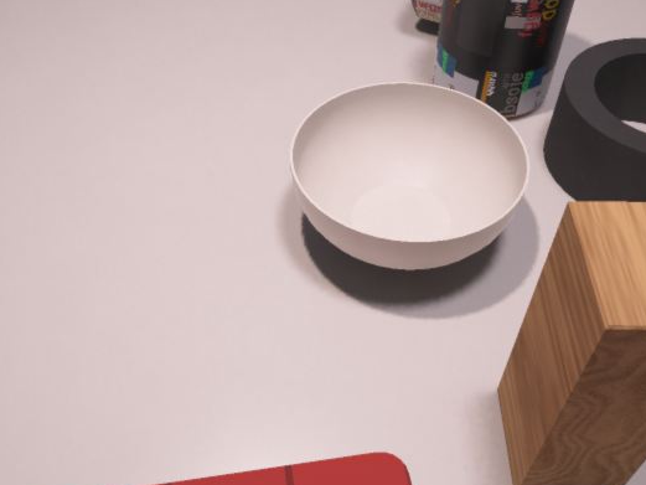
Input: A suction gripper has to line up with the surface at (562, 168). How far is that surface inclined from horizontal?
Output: 90 deg
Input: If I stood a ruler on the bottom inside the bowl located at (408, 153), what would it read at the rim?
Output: 46 millimetres
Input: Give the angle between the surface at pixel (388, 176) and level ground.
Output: 31 deg
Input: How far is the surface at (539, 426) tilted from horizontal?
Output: 90 deg
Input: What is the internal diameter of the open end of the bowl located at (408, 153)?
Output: 114 millimetres
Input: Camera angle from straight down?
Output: 42 deg
